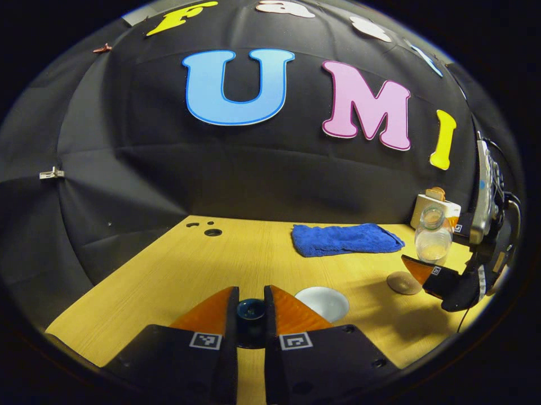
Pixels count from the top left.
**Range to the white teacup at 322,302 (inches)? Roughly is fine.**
8

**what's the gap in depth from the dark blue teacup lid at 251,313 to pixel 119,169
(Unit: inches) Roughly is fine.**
14

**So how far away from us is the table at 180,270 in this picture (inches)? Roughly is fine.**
12

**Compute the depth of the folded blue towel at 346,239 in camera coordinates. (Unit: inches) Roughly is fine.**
18

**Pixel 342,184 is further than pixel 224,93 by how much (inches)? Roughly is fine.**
5

